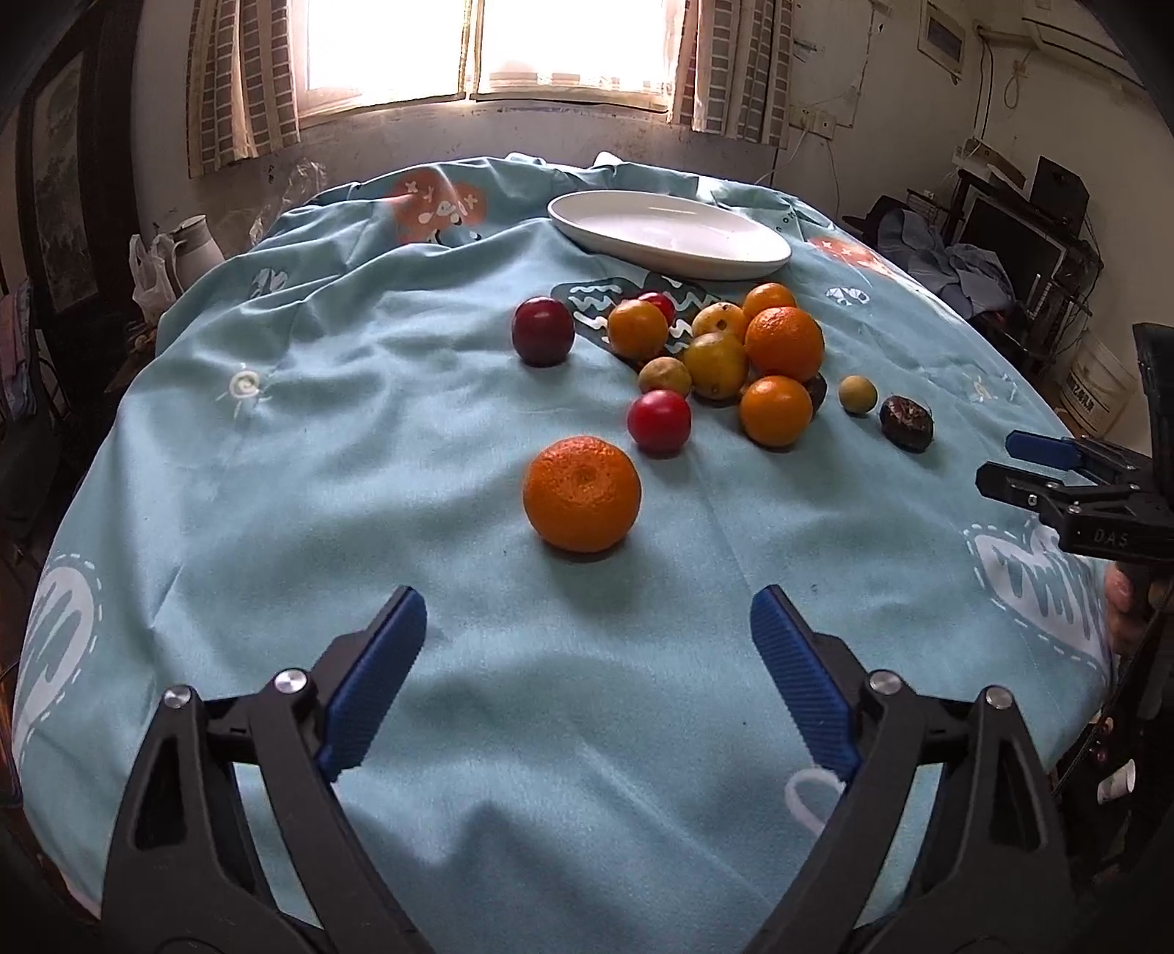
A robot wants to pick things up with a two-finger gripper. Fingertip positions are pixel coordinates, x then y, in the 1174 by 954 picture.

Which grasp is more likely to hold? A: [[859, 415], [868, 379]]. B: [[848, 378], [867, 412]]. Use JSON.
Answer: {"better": "B", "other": "slips"}

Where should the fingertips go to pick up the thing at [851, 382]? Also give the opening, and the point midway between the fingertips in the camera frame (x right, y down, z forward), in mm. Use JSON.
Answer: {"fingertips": [[844, 371], [872, 421]], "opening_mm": 53, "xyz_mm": [179, -47, 258]}

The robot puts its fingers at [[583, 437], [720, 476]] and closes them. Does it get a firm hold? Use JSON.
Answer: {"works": false, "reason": "misses"}

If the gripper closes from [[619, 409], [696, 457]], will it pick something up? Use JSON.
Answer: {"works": true}

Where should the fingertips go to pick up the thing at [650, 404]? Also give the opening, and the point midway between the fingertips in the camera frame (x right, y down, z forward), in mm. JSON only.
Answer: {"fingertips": [[580, 419], [729, 441]], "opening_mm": 76, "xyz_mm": [34, -18, 219]}

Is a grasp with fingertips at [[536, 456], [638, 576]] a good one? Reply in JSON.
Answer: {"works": true}

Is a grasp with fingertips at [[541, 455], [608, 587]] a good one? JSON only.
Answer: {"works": true}

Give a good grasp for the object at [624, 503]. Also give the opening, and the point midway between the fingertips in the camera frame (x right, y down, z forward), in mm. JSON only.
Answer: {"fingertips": [[496, 501], [663, 522]], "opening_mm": 67, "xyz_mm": [-3, 18, 177]}

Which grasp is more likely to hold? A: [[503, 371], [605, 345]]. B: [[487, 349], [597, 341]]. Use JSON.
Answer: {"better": "B", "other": "slips"}

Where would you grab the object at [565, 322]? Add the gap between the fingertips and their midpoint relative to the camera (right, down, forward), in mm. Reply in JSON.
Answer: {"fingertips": [[490, 357], [588, 332]], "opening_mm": 67, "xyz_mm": [-27, -73, 262]}

